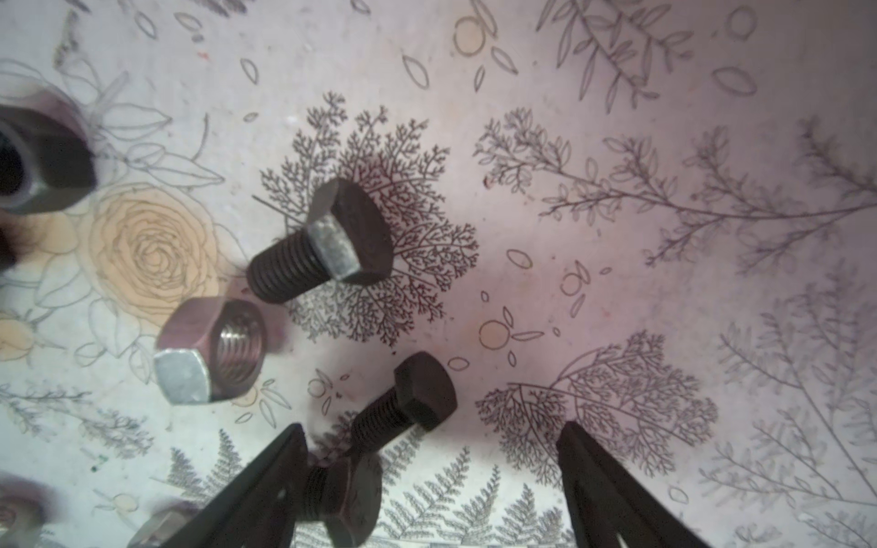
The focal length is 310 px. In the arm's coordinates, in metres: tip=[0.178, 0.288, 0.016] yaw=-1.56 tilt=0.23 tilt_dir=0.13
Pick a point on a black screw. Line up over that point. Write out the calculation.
Black screw: at (421, 398)
Where the gripper would land: (431, 426)
Offset right in the image ≈ -0.002 m
Offset up in the image ≈ 0.023 m
Image right, in the arm's axes = (cos(yaw), sin(yaw)) = (cos(-1.56), sin(-1.56)) = (0.011, -1.000)
Image up, in the arm's axes = (-sin(yaw), cos(yaw)) = (1.000, 0.011)
Move = offset right * image right + offset up * image up = -0.002 * (0.011, -1.000) + 0.023 * (1.000, 0.011) = (0.023, 0.002) m
Goal = tip + move = (0.178, 0.288) + (0.023, 0.002) = (0.201, 0.290) m
Distance to move = sqrt(0.023^2 + 0.002^2) = 0.023 m
Lined up before the move (within 0.02 m)? 0.023 >= 0.02, so no
